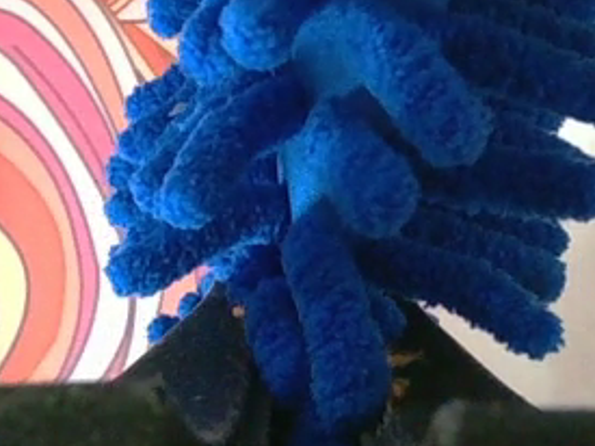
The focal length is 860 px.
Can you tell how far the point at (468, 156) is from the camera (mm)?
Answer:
About 84mm.
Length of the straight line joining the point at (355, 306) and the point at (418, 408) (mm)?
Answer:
About 13mm.
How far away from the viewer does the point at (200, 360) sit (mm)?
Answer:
About 91mm.
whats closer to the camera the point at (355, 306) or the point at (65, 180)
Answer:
The point at (355, 306).
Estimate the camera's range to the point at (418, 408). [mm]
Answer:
About 80mm.
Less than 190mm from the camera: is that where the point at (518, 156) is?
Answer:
Yes.
